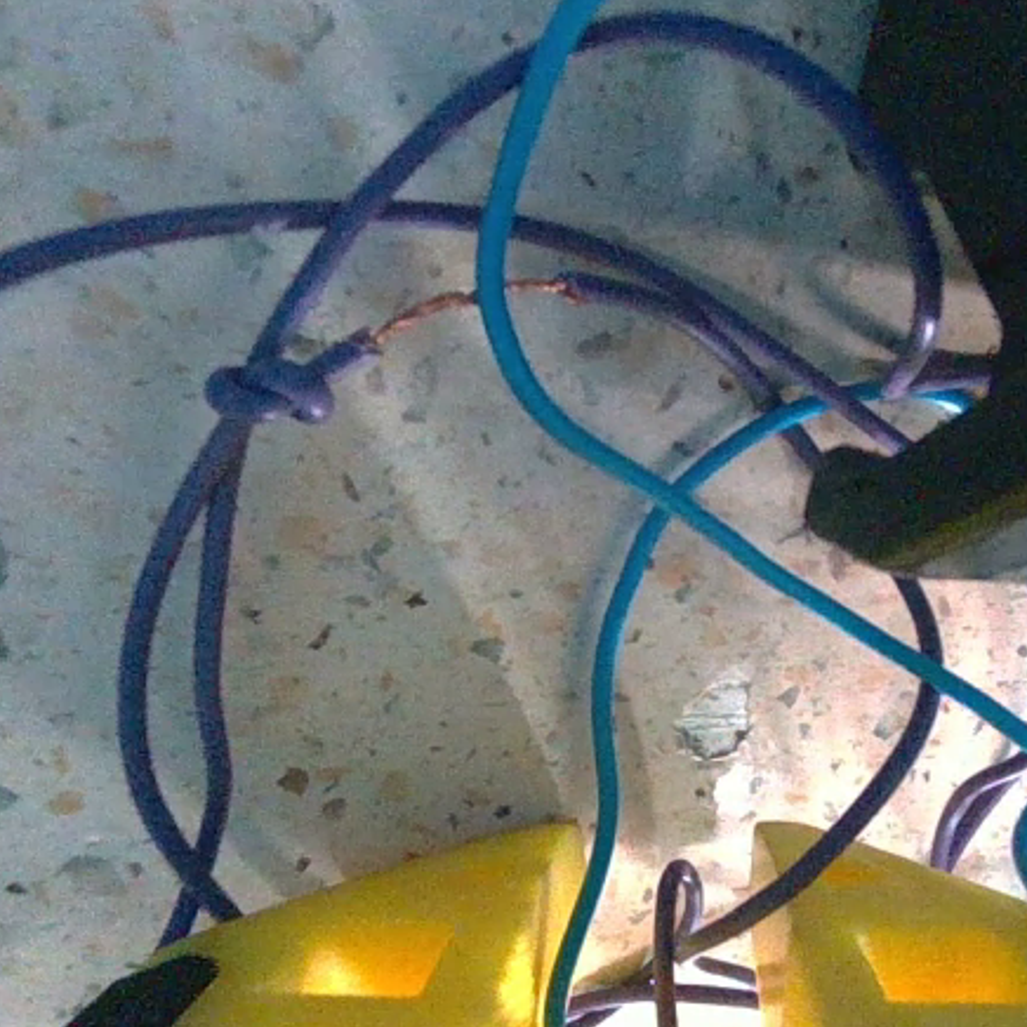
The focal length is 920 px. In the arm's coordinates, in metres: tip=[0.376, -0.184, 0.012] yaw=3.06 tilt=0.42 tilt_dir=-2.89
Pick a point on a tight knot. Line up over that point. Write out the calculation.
Tight knot: pixel (267, 392)
Spot straight below the gripper: (654, 866)
Offset right in the picture ≈ -0.030 m
Offset up in the picture ≈ 0.052 m
Picture right, in the arm's axes = (cos(yaw), sin(yaw)) = (cos(3.06), sin(3.06)) = (-0.997, 0.082)
Picture up, in the arm's axes = (-sin(yaw), cos(yaw)) = (-0.082, -0.997)
Move = offset right * picture right + offset up * picture up = -0.030 * (-0.997, 0.082) + 0.052 * (-0.082, -0.997) = (0.026, -0.054) m
Goal = tip + move = (0.376, -0.184) + (0.026, -0.054) = (0.402, -0.238) m
Distance to move = sqrt(0.026^2 + (-0.054)^2) = 0.060 m
Lined up before the move (within 0.02 m)? 0.060 >= 0.02, so no
